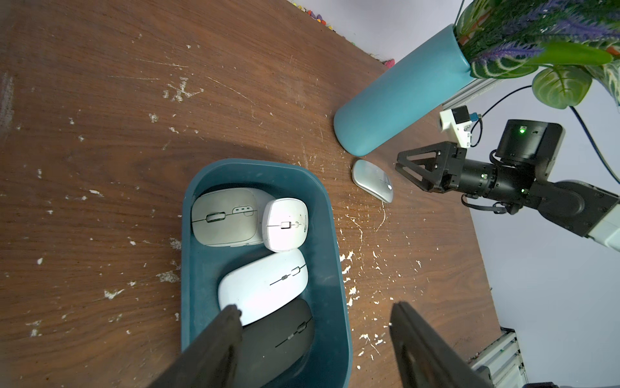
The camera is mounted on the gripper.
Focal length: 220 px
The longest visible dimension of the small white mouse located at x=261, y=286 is 10.7 cm.
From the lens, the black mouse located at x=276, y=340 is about 23.5 cm away.
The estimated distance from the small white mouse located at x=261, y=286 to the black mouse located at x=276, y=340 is 5.6 cm.
